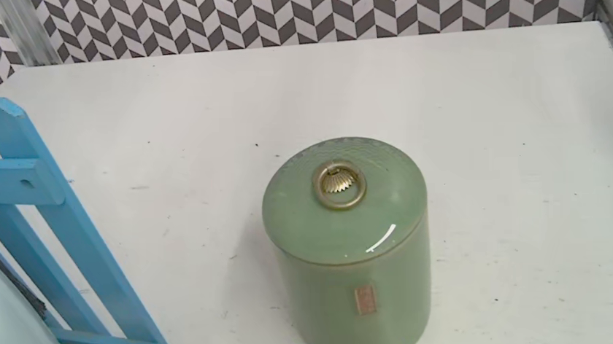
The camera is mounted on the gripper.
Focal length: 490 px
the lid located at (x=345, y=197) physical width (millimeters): 75
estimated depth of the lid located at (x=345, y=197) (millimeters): 222
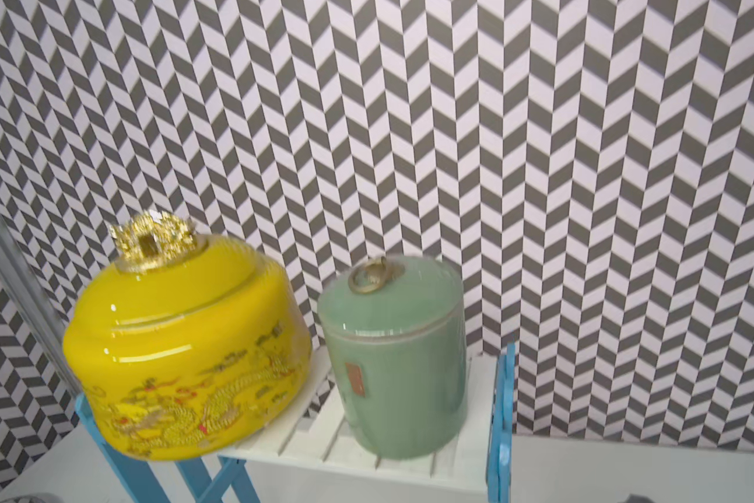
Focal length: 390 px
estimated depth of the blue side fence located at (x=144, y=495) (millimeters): 333
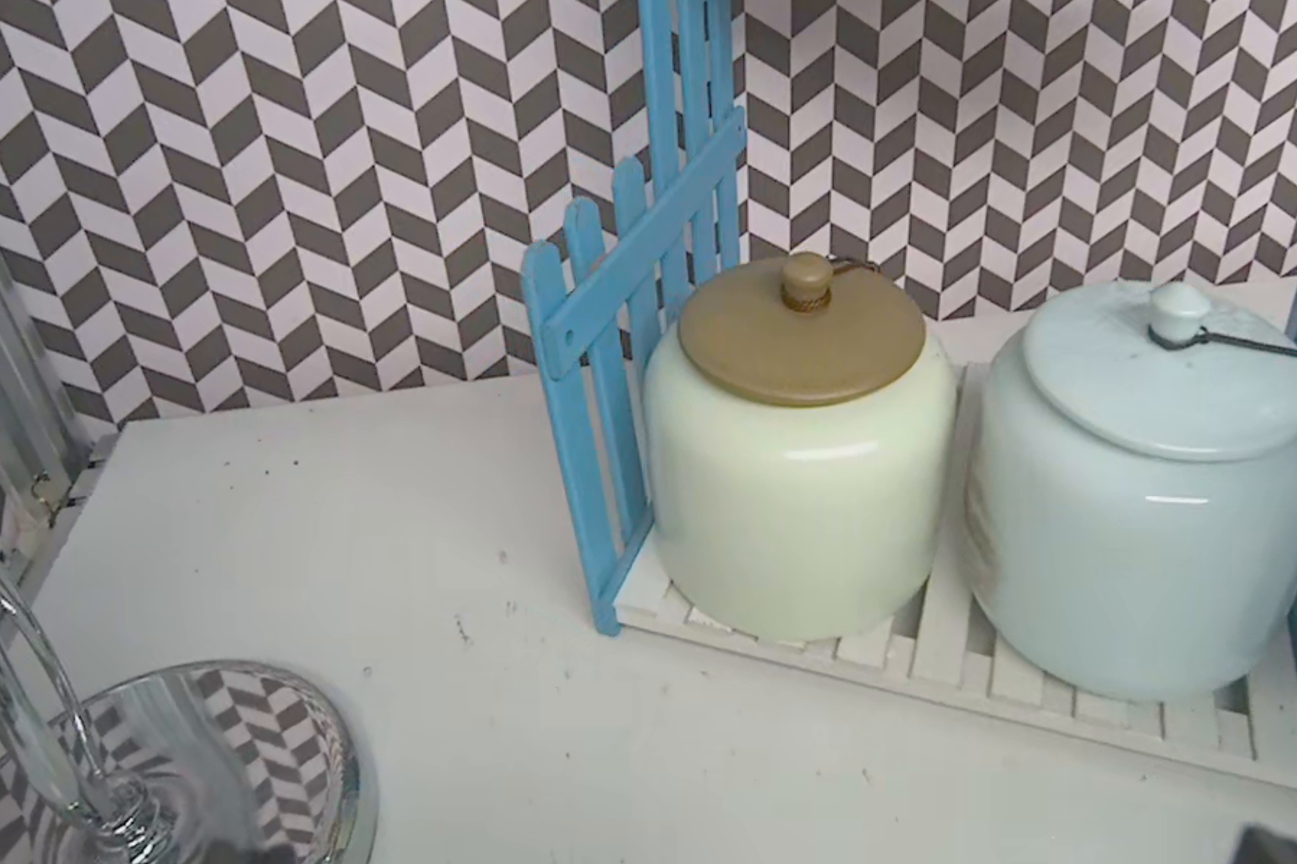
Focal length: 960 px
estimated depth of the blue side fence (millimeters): 376
